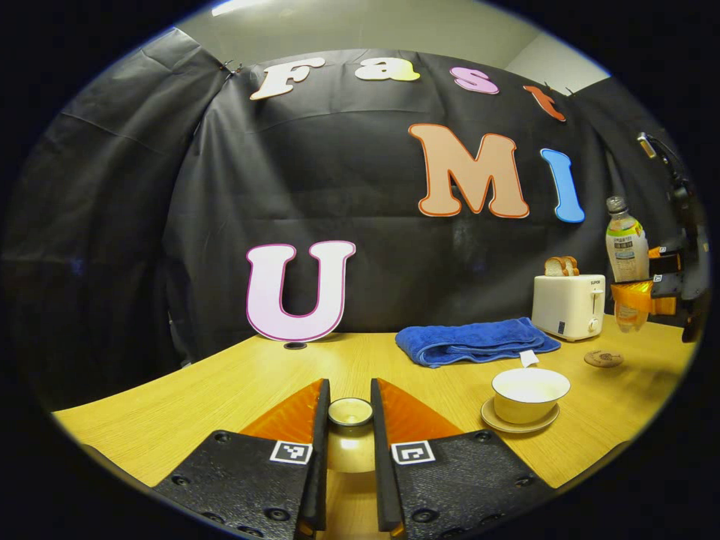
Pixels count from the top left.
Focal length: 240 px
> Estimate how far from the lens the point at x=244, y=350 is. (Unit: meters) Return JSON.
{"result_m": 0.49}
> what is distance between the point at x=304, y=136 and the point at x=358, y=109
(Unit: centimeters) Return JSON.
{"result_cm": 22}
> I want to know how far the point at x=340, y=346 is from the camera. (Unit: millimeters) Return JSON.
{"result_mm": 558}
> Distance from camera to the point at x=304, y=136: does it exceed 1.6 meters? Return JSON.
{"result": false}
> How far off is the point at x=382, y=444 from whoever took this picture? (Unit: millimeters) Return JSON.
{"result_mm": 72}
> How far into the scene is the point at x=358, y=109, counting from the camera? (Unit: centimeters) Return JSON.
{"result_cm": 68}
